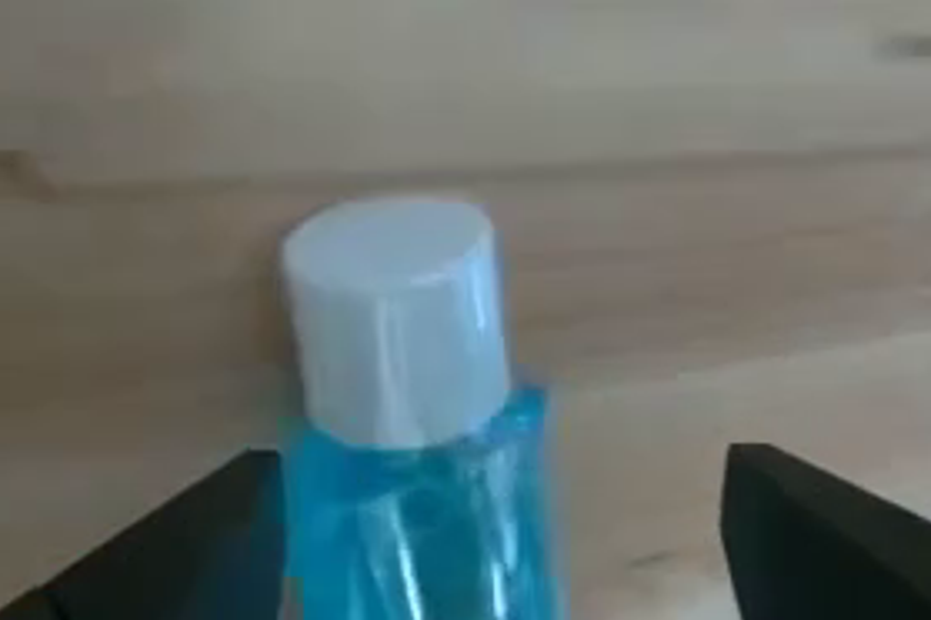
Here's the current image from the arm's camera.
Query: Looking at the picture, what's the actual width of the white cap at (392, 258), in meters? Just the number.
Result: 0.022
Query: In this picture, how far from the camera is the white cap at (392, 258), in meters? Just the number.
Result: 0.113
